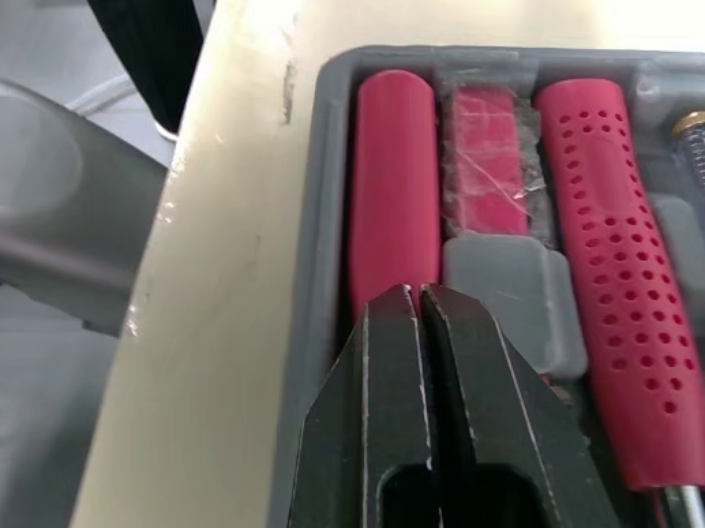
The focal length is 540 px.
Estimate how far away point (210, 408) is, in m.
0.12
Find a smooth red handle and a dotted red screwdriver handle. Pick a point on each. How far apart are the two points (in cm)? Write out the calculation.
Smooth red handle: at (392, 176), depth ≈ 12.1 cm
Dotted red screwdriver handle: at (618, 272), depth ≈ 10.8 cm
Difference in the image plane ≈ 5.0 cm
Depth difference = 12.1 − 10.8 = 1.3 cm
Straight-line distance = √(difference in the image plane² + depth difference²) = √(5.0² + 1.3²) = 5.2 cm
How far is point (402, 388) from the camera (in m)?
0.06
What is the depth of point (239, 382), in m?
0.12
